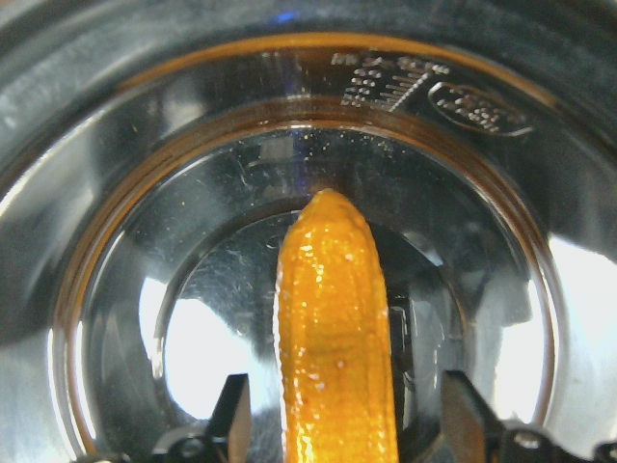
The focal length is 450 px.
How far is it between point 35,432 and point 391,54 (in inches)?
6.49

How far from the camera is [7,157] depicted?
10.1 cm

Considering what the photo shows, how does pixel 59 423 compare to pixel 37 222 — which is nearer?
pixel 37 222

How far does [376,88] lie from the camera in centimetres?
13.7

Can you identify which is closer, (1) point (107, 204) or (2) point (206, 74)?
(2) point (206, 74)

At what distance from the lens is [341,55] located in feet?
0.389

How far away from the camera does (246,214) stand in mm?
181

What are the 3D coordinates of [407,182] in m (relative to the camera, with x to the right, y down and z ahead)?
(0.037, -0.018, 0.177)

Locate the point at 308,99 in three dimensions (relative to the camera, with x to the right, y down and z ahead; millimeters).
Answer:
(-2, -43, 148)

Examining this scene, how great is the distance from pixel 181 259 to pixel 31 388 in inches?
2.60

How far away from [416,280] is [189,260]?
0.095 meters

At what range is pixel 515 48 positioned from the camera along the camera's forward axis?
0.337 feet

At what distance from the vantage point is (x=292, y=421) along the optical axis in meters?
0.147

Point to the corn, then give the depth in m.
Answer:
(332, 329), 0.144 m

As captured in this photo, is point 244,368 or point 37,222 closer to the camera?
point 37,222

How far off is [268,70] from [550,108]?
0.077 m

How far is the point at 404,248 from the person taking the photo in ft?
0.615

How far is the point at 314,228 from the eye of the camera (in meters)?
0.149
